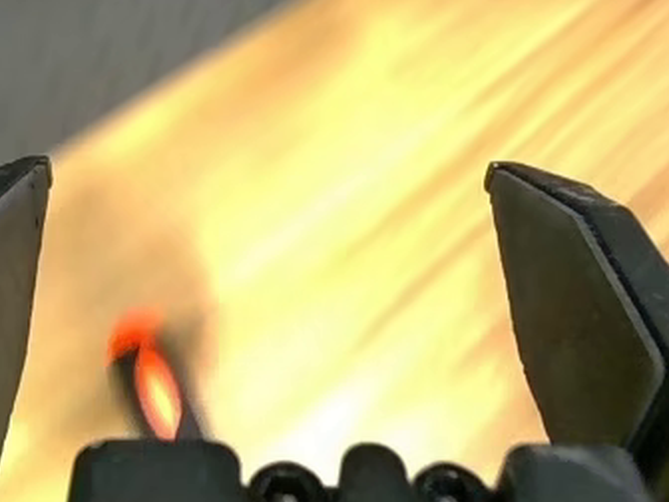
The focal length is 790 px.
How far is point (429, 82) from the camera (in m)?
0.356
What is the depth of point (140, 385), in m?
0.268
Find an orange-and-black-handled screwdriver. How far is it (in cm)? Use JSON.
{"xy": [146, 367], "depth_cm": 27.0}
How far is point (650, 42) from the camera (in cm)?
35.8
